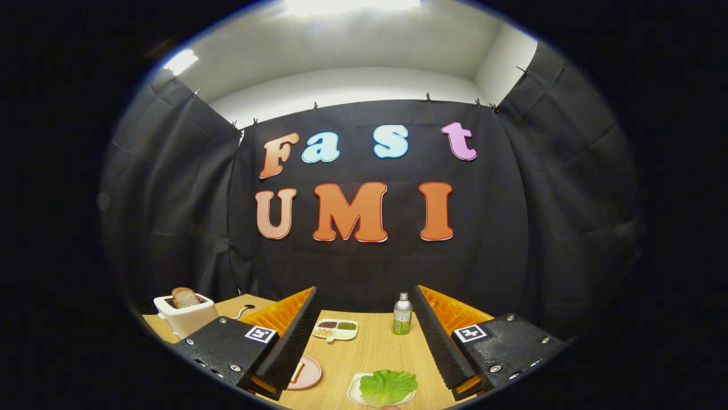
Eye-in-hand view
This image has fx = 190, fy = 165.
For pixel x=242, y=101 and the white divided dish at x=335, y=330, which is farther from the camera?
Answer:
Pixel x=242, y=101.
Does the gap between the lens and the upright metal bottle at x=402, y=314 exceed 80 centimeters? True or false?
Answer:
False.
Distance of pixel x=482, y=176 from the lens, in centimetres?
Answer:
Approx. 87.0 centimeters.
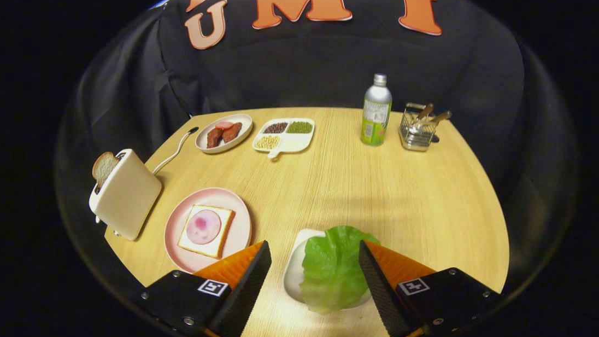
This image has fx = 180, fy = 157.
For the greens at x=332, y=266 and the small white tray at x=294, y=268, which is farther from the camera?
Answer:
The small white tray.
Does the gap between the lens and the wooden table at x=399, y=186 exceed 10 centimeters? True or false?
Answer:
True.
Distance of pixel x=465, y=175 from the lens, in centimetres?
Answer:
Approx. 29.5 centimeters.
